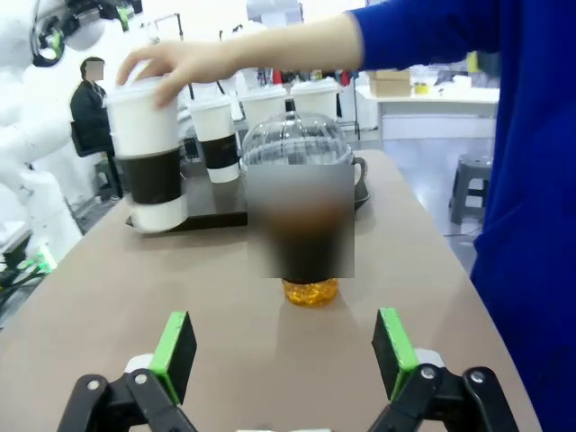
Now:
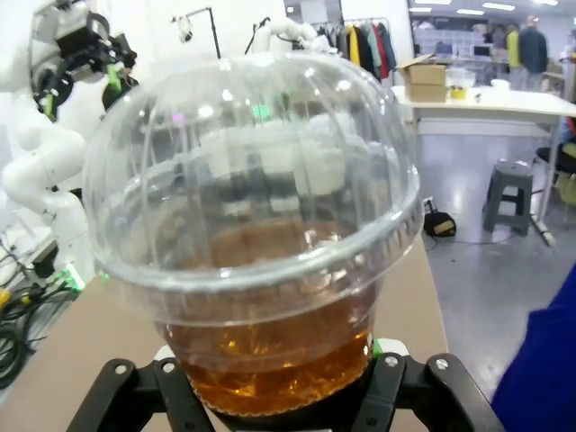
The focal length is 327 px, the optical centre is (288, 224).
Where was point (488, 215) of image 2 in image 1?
[455, 209]
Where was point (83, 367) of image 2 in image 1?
[66, 324]
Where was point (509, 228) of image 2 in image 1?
[477, 220]
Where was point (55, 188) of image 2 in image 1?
[31, 167]
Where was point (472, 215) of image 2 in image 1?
[438, 210]
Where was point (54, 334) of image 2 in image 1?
[32, 299]
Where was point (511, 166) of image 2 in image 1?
[476, 160]
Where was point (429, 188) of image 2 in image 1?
hidden
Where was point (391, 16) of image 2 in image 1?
hidden
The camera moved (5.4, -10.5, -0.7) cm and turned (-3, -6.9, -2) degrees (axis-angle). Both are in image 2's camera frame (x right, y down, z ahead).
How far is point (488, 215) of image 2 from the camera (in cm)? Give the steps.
Match in image 1: (455, 209)
Lens distortion: too large to triangulate
Depth ≈ 184.2 cm
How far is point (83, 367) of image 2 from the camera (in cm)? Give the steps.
Match in image 1: (66, 324)
Lens distortion: too large to triangulate
Depth ≈ 36.3 cm
